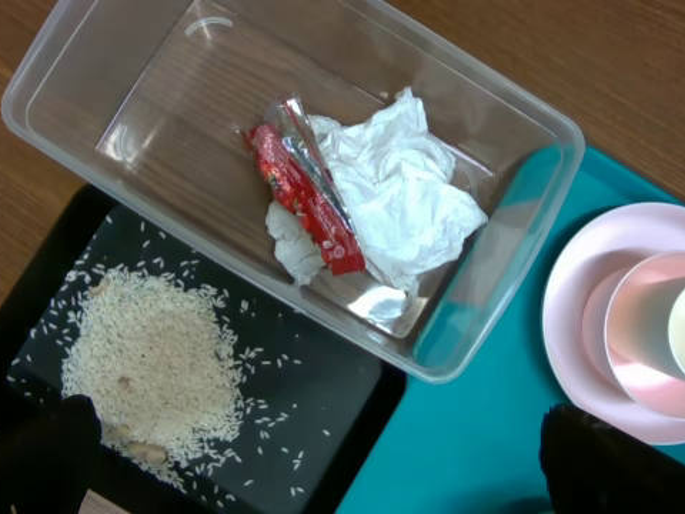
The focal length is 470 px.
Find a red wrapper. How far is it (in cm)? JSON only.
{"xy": [281, 137], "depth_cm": 32.2}
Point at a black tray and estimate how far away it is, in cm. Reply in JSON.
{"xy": [344, 390], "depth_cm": 36.4}
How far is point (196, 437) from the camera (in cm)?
35.3
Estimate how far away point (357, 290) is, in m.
0.36
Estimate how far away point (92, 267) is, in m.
0.36
